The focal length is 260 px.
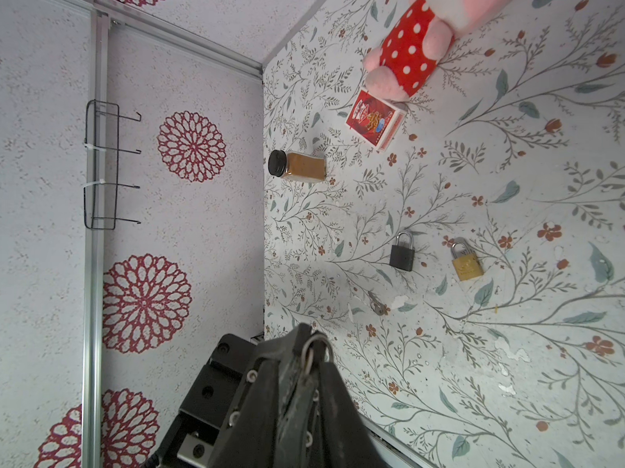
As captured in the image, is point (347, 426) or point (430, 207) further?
point (430, 207)

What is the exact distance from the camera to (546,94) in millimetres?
262

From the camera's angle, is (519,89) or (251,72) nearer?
(519,89)

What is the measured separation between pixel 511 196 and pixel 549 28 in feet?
0.496

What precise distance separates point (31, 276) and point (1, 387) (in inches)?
7.19

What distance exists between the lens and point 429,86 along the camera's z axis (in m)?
0.348

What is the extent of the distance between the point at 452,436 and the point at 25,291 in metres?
0.724

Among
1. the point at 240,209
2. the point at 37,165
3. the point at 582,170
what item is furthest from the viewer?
the point at 240,209

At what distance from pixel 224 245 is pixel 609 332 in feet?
2.245

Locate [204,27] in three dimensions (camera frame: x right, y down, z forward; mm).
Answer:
(-262, -468, 609)

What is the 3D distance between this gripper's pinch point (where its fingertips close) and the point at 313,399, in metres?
0.018

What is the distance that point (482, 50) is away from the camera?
0.302m

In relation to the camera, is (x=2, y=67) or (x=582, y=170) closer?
(x=582, y=170)

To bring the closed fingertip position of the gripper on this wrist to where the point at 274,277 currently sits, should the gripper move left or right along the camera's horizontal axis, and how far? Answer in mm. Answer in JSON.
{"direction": "left", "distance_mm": 91}

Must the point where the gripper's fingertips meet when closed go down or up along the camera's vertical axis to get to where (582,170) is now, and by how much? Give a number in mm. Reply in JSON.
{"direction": "up", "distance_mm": 101}

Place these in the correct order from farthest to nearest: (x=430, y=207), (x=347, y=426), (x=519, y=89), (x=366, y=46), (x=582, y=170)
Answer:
(x=366, y=46) → (x=430, y=207) → (x=519, y=89) → (x=582, y=170) → (x=347, y=426)

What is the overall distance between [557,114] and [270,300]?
594 millimetres

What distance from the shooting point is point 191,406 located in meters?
0.147

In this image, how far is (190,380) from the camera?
2.128 ft

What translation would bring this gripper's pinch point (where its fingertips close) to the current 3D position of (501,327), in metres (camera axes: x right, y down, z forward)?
(0.206, 0.044, 0.196)

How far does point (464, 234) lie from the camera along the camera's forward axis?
31.9 cm

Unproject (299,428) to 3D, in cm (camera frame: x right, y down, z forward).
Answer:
(-0.6, 7.4, 10.7)

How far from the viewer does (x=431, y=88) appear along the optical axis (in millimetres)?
347

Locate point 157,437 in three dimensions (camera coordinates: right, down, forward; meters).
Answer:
(-0.364, 0.445, 0.601)

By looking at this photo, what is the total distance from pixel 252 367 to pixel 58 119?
0.644m

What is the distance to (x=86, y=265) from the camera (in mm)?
499

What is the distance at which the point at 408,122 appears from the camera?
0.372 metres
